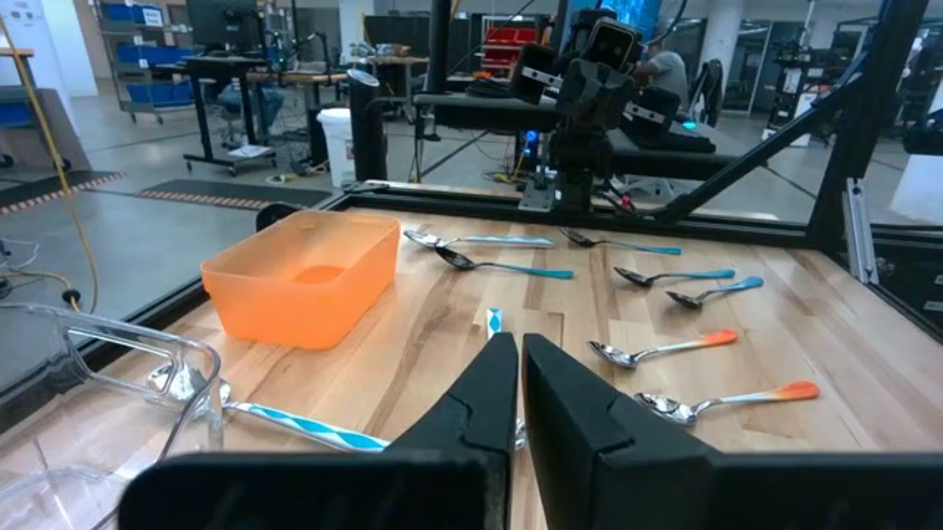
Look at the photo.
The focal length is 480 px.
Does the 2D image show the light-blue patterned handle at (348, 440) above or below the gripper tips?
Below.
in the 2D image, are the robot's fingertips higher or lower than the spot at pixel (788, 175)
Lower.
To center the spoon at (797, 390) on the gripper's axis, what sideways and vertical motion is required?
248 millimetres to the right and 166 millimetres down.
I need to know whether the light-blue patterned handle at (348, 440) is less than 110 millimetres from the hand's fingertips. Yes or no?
No.
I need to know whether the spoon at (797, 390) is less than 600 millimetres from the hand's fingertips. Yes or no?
Yes.
